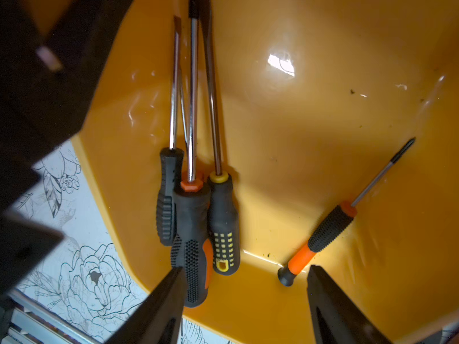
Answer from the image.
Quick one: is the screwdriver located at (337, 220) leftward of the tool tip? Nope.
After going 3 in forward, am I still short of the screwdriver located at (337, 220)? Nope.
